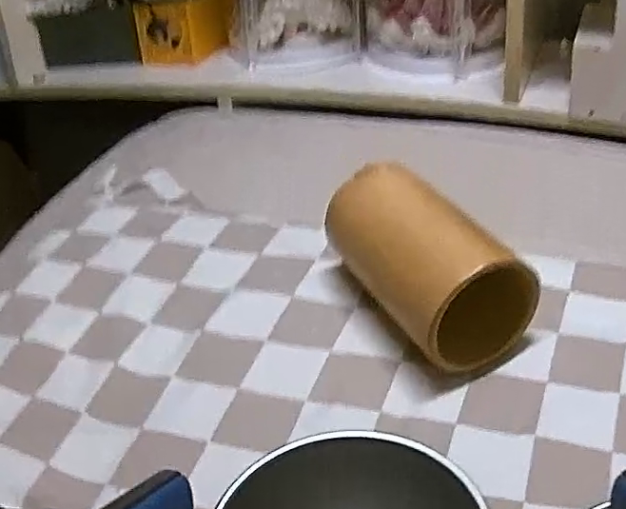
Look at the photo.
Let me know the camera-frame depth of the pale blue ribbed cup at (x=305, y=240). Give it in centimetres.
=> Not visible.
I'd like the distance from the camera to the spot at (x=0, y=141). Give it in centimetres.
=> 100.5 cm.
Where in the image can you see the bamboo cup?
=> (x=434, y=281)
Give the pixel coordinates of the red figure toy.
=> Not in view.
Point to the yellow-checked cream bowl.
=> Yellow-checked cream bowl not visible.
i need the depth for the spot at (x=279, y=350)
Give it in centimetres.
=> 40.2 cm.
